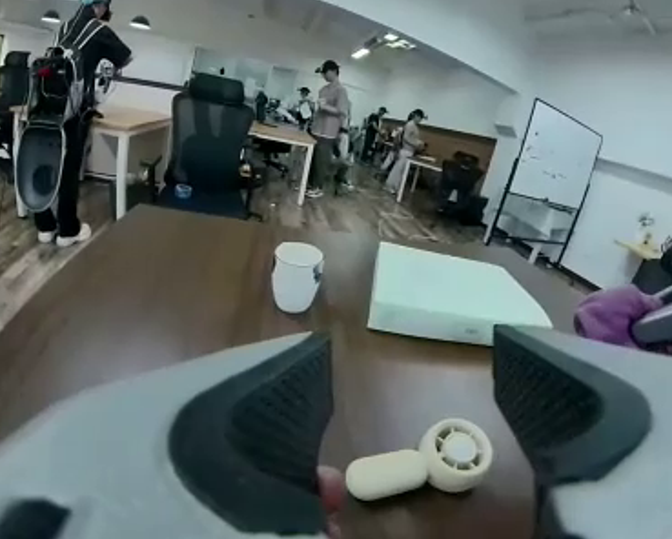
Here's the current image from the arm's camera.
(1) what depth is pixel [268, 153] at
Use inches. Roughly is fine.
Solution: about 160 inches
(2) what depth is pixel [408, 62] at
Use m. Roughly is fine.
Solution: about 4.12 metres
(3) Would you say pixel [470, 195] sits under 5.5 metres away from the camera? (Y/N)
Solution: Y
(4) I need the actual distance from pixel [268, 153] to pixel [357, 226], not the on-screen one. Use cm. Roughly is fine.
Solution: about 215 centimetres
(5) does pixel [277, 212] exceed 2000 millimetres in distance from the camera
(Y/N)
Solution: Y
